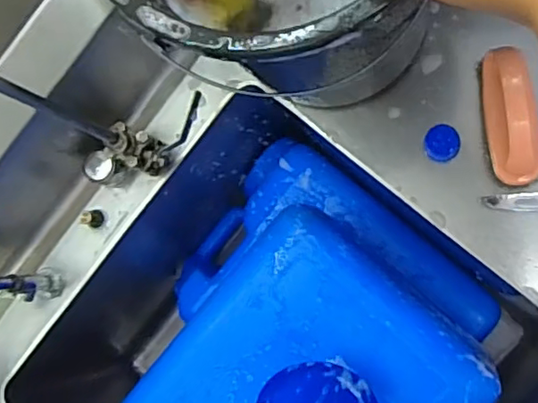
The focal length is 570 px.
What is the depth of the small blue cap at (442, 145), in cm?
63.8
